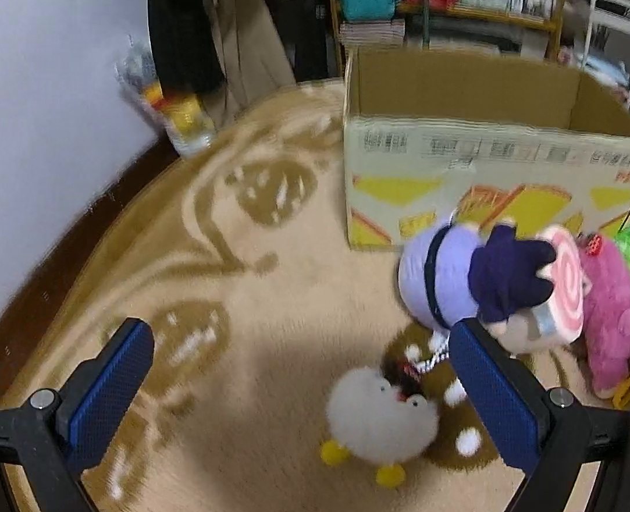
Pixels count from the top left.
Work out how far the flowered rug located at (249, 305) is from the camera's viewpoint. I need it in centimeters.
Its depth is about 26.3 cm.
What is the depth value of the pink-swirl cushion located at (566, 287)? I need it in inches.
It's about 7.1 in away.
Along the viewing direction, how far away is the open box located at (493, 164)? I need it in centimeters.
19.8 cm.
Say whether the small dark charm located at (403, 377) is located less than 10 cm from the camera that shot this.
No.
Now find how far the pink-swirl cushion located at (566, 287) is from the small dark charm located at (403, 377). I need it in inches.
About 4.5 in, straight-line.
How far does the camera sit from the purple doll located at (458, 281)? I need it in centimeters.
Its depth is about 19.4 cm.
